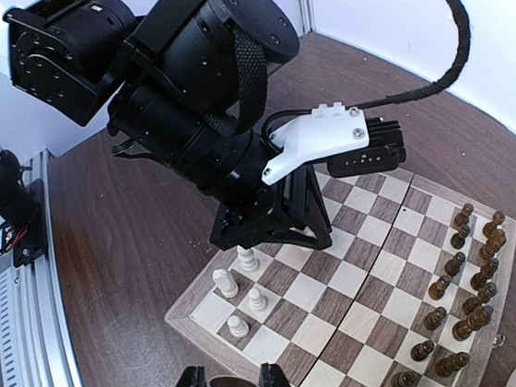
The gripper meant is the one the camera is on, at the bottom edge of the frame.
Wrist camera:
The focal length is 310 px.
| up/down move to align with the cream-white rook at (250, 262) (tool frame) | Down 3 inches |
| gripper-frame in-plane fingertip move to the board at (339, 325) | Right 4 inches and down 4 inches |
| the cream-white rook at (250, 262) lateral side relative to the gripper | Right |
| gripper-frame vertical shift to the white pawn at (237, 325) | Down 4 inches |
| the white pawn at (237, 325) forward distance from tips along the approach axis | 5 inches |
